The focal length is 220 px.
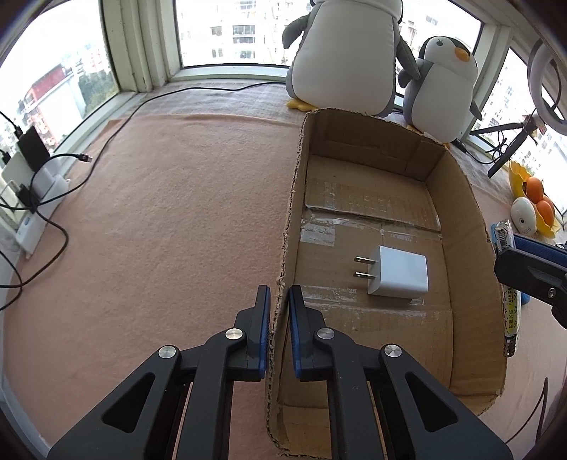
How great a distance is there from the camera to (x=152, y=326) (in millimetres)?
137

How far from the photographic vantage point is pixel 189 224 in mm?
184

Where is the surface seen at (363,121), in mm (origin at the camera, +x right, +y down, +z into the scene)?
(85, -116, 189)

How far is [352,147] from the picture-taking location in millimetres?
216

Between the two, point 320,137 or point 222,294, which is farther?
point 320,137

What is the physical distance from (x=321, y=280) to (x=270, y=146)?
0.167 metres

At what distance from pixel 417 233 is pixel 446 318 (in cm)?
8.9

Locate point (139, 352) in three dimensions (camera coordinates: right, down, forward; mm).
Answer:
(-109, 91, 124)

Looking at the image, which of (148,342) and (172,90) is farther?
(172,90)

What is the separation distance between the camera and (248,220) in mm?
189

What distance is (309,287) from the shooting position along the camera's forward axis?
157 millimetres

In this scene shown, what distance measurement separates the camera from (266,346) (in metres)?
0.078

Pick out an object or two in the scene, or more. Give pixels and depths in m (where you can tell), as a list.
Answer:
- open cardboard box [457, 219]: 0.164 m
- white plug charger [399, 272]: 0.142 m
- lighter [511, 312]

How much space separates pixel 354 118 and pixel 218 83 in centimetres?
32.3

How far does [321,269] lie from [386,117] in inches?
13.23

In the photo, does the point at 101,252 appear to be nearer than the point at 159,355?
No

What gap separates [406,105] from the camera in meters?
0.288

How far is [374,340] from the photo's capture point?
0.137 meters
